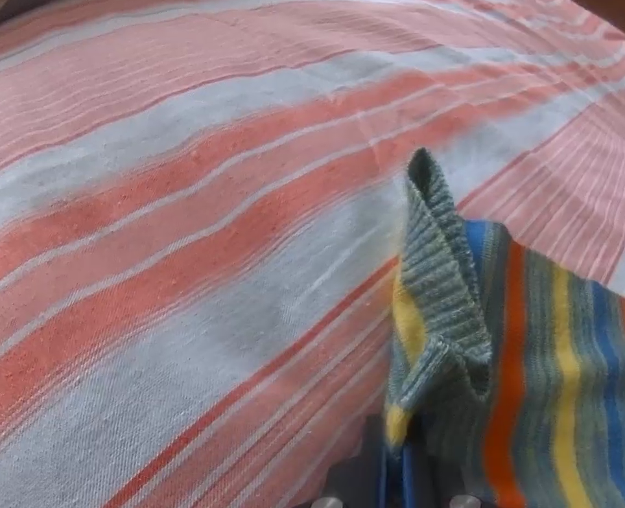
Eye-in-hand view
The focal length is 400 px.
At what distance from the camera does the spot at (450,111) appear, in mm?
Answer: 212
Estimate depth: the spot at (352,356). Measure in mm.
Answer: 111
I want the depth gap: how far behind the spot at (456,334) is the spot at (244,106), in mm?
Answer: 51
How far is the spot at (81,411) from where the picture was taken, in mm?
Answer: 82
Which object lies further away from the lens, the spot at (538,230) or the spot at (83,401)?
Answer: spot at (538,230)
